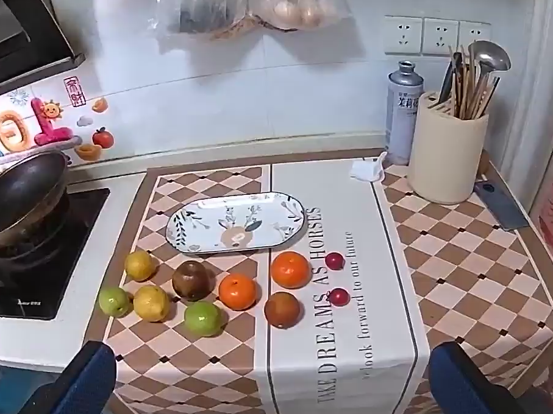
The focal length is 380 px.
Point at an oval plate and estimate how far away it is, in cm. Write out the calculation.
Location: (245, 222)
Opposite edges: (166, 229), (304, 217)
Span in the image = sqrt((304 - 166)^2 + (229 - 217)^2) = 139 px
True span ≈ 28.0 cm
Distance = focal length * true span / span in the image = 380 * 28.0 / 139 = 76.5 cm
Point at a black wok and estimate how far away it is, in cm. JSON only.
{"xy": [22, 198], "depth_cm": 81.2}
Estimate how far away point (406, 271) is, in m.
0.636
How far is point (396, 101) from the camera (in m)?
0.750
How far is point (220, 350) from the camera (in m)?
0.569
